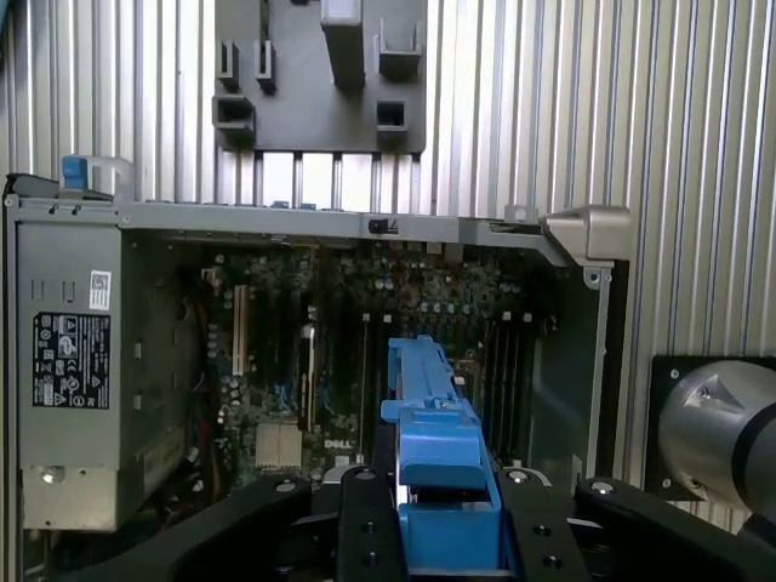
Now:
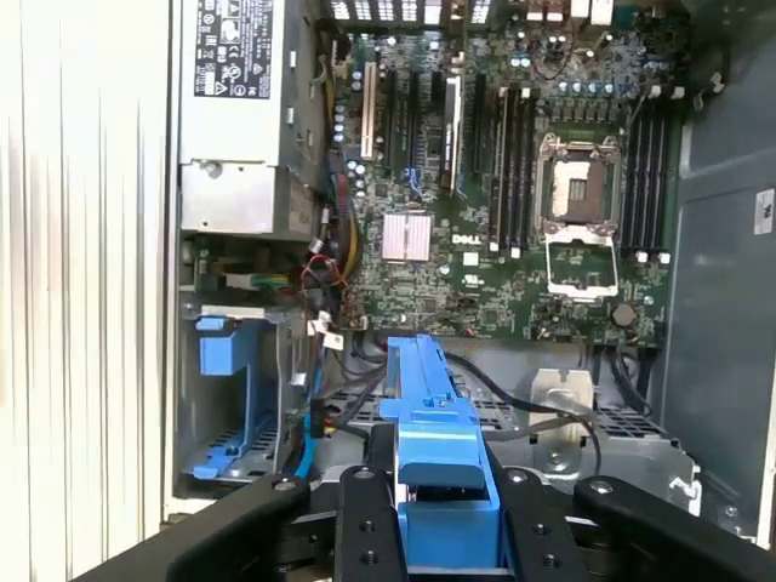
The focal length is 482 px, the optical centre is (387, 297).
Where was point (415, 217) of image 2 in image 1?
[287, 426]
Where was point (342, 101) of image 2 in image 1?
[215, 317]
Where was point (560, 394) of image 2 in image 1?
out of view
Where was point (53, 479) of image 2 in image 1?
out of view
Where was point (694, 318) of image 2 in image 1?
hidden
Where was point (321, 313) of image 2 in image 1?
hidden
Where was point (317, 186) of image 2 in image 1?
[188, 408]
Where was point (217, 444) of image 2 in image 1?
out of view
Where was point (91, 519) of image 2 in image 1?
out of view
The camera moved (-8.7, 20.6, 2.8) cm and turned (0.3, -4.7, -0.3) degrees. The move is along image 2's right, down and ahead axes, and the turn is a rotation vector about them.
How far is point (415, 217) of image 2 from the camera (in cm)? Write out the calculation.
Match in image 1: (287, 426)
Lens distortion: small
Without the rotation = (287, 426) rotated by (-0.3, 4.7, 0.3) degrees = (327, 427)
Disparity in y = 427 - 217 = 210 px
Pixels from centre = 427 - 297 = 130 px
Depth = (focal length × move down - pixels from centre × move ahead) / disparity = (482 × 20.6 - 130 × 2.8) / 210 = (9929.2 - 364) / 210 = 9565.2 / 210 = 45.5 cm
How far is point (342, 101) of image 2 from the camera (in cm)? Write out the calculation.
Match in image 1: (215, 317)
Lens distortion: small
Without the rotation = (215, 317) rotated by (-0.3, 4.7, 0.3) degrees = (258, 318)
Disparity in y = 318 - 101 = 217 px
Pixels from centre = 318 - 297 = 21 px
Depth = (focal length × move down - pixels from centre × move ahead) / disparity = (482 × 20.6 - 21 × 2.8) / 217 = (9929.2 - 58.8) / 217 = 9870.4 / 217 = 45.5 cm
